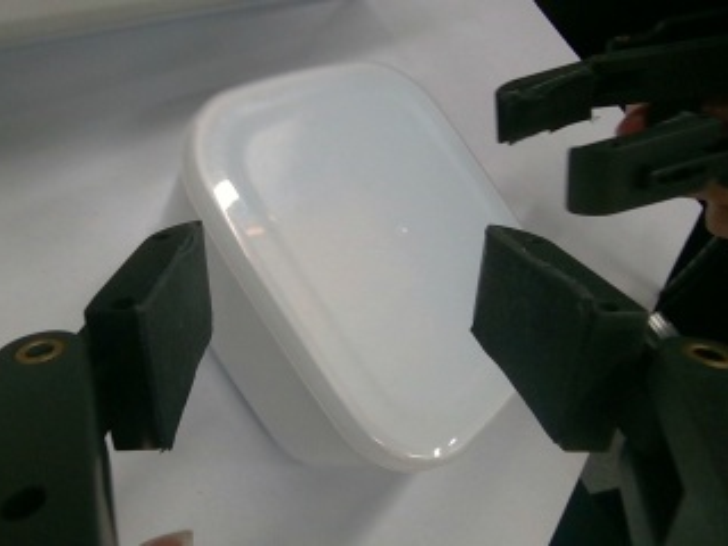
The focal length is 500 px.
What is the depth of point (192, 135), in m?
0.133
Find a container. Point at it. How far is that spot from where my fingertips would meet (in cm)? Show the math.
Where the fingertips would meet: at (355, 282), depth ≈ 11.2 cm
Container: at (342, 253), depth ≈ 14.2 cm
Ahead = object depth - fingertip depth = 14.2 - 11.2 = 3.0 cm
Right of the fingertips ≈ -0.1 cm
Down from the fingertips ≈ -0.8 cm
Straight-line distance = sqrt(ahead^2 + right^2 + down^2) = sqrt(3.0^2 + (-0.1)^2 + (-0.8)^2) = 3.1 cm
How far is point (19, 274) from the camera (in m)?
0.158
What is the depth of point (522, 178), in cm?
32.7
